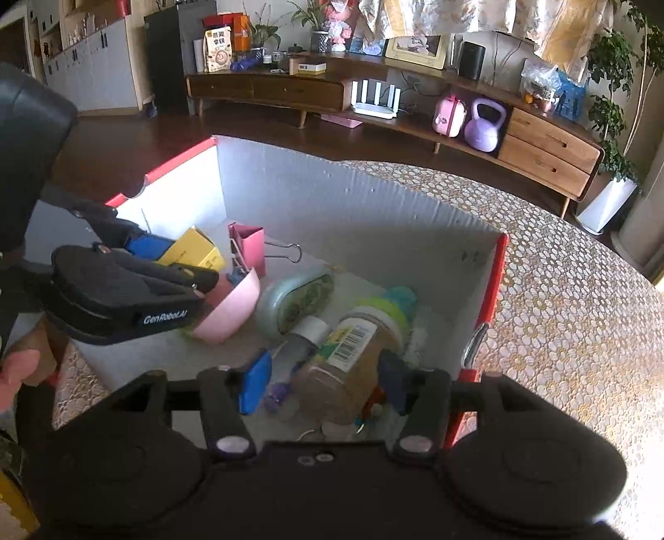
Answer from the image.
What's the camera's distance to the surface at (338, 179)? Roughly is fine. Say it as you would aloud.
twenty-four centimetres
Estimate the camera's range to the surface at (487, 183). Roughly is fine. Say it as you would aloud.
one hundred forty-one centimetres
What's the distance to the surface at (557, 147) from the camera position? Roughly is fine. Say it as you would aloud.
one hundred five centimetres
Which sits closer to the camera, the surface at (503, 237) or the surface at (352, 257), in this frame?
the surface at (503, 237)
